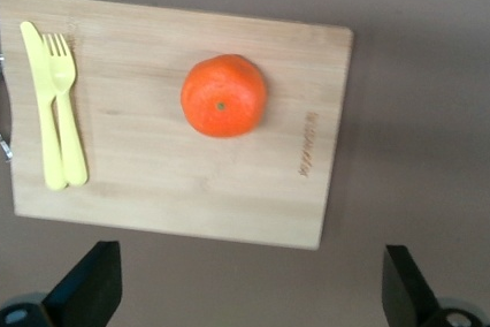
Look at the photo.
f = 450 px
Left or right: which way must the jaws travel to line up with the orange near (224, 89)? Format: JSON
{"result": "left"}

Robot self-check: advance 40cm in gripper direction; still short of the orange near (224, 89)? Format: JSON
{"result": false}

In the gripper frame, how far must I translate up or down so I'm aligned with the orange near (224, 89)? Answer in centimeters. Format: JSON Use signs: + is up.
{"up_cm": 5.3}

